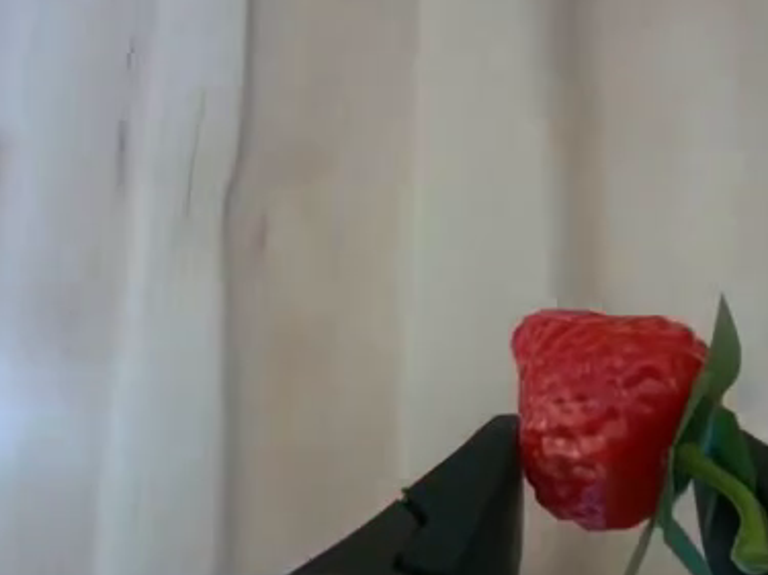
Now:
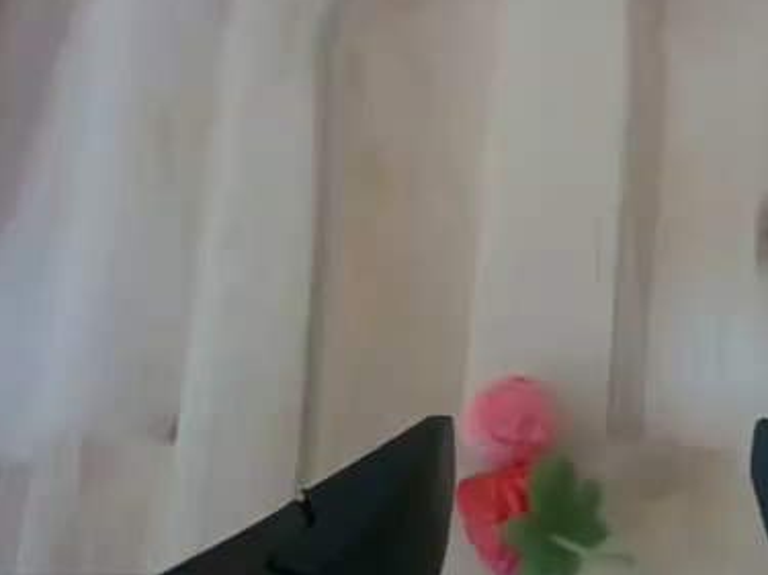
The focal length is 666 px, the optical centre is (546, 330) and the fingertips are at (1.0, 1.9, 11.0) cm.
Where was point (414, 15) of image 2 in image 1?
[325, 177]
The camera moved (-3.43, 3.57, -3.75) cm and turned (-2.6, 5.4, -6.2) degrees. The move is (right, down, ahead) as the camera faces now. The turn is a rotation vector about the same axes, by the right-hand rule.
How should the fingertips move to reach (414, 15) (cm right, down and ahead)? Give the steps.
In image 1: (325, 177)
Lens distortion: small
Without the rotation = (325, 177) rotated by (2.6, -5.4, 6.2) degrees = (270, 111)
Parallax in x = 270 - 414 = -144 px
Pixels from centre = 270 - 546 = -276 px
Depth = (focal length × move right - pixels from centre × move ahead) / parallax = (666 × (-3.43) - (-276) × (-3.75)) / (-144) = (-2284.38 - 1035) / (-144) = -3319.38 / (-144) = 23.1 cm
Right of the camera = (x - centre x) × depth / focal length = (414 - 546) × 23.1 / 666 = -4.6 cm
Down from the camera = (y - centre y) × depth / focal length = (15 - 330) × 23.1 / 666 = -10.9 cm
Offset = (right, down, depth) - fingertips = (-4.6, -10.9, 23.1) - (1.0, 1.9, 11.0) = (-5.6, -12.8, 12.1) cm
Is that point where the fingertips would close? no
